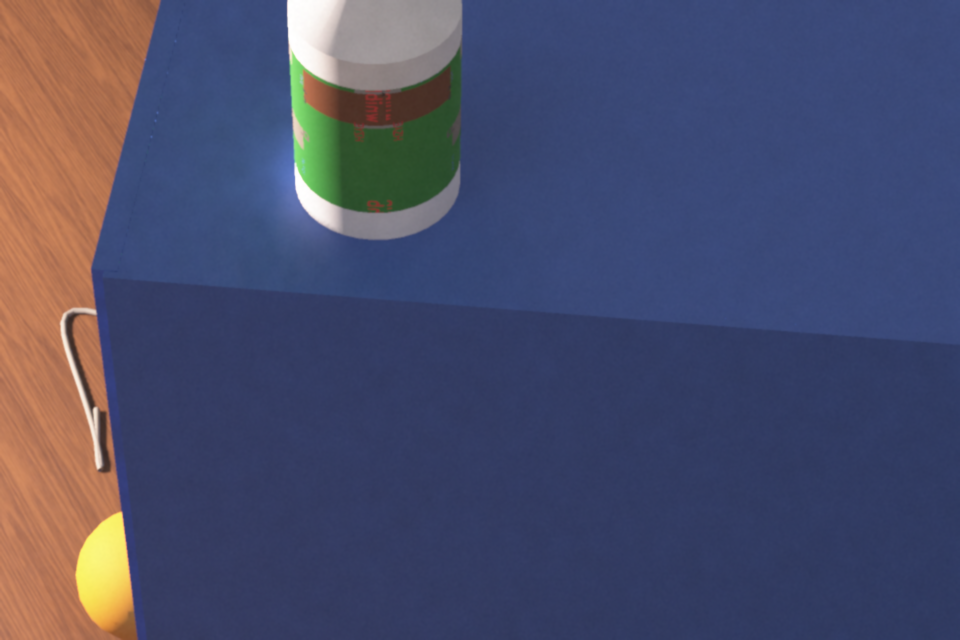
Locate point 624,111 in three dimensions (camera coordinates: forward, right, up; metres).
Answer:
(1.165, 0.060, 0.086)

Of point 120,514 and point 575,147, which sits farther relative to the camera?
point 120,514

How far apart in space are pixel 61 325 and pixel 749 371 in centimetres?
74.2

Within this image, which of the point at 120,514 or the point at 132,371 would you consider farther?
the point at 120,514

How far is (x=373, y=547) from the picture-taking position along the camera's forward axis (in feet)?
3.959

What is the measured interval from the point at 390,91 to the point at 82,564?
1.906ft

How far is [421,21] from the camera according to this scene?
1.047m

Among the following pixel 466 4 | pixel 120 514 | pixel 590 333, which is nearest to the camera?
pixel 590 333

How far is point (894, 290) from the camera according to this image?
43.25 inches

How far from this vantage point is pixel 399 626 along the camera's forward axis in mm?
1247

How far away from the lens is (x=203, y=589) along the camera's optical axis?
48.83 inches

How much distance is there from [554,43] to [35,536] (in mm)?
585

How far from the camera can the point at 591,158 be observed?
1146 millimetres

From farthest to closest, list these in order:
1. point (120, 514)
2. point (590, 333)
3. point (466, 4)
point (120, 514)
point (466, 4)
point (590, 333)

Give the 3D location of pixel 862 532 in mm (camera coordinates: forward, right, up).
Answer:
(1168, 159, -88)

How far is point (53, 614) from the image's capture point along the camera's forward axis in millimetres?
1600

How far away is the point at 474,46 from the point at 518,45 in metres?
0.019

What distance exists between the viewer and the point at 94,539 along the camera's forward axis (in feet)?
5.118

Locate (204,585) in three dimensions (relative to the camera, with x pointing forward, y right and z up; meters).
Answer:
(1.238, -0.121, -0.117)

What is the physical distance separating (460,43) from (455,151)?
5.2 centimetres

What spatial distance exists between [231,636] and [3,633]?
36.4cm

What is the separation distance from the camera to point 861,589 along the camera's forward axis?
1196 mm
